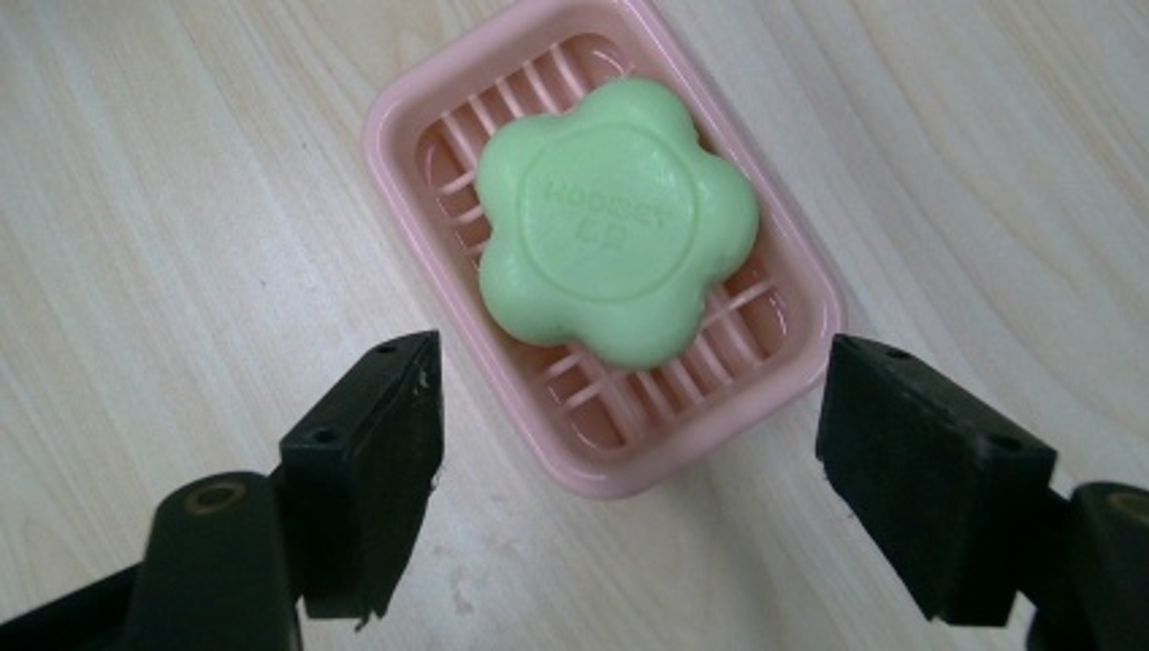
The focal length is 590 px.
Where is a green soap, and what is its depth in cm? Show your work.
Location: (616, 226)
Edges: (527, 342), (679, 101)
Size in pixels = √((679 − 527)² + (342 − 101)²) = 285 px
Physical size ≈ 6.3 cm
Depth = focal length × physical size / size in pixels = 590 × 6.3 / 285 = 13.0 cm
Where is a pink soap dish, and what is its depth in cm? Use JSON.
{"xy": [798, 291], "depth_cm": 14.4}
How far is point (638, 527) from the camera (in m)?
0.171
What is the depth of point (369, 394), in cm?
7.6
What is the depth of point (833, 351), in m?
0.094
